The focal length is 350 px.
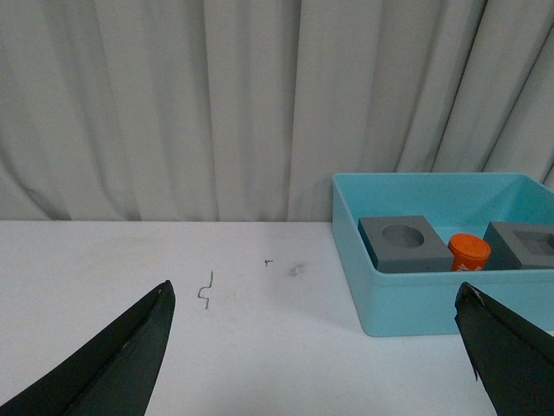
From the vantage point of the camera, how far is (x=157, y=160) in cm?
51.5

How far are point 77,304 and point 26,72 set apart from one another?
0.302 metres

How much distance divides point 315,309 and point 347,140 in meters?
0.246

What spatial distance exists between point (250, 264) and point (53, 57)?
1.209 ft

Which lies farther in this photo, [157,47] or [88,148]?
[88,148]

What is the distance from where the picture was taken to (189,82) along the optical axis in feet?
1.514

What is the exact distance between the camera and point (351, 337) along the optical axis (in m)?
0.397

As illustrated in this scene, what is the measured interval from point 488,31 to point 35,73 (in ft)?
1.884

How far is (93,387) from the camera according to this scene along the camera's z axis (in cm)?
6.4

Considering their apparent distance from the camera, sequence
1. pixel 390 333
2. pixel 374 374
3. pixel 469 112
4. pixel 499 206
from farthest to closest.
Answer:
pixel 499 206
pixel 469 112
pixel 390 333
pixel 374 374

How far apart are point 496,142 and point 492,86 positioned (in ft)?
0.334

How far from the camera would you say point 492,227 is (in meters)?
0.451

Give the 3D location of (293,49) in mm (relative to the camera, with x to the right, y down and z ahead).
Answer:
(21, -212, 447)

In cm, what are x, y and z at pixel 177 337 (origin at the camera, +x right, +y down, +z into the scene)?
(-11.4, 14.2, 39.3)

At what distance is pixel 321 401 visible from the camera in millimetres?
332

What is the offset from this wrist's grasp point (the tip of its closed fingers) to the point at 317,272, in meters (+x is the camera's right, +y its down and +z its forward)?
(0.048, 0.063, 0.388)

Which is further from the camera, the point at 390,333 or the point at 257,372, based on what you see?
the point at 390,333

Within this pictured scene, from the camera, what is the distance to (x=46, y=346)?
38.2 centimetres

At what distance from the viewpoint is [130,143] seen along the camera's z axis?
1.626 feet

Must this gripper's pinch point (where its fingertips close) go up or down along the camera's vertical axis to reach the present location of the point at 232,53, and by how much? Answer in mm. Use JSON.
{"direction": "up", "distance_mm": 222}

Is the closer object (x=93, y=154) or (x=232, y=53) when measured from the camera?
(x=232, y=53)

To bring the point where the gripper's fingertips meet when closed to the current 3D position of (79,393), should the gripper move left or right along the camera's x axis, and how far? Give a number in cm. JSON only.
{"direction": "left", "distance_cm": 4.4}

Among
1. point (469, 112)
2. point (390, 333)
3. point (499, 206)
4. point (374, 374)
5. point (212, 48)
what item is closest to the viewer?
point (374, 374)

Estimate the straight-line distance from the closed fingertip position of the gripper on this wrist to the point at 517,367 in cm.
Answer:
5.3

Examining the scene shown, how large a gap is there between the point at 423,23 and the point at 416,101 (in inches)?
3.84

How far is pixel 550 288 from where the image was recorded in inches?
14.11

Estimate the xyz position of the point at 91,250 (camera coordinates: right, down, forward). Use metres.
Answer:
(-0.283, 0.058, 0.525)
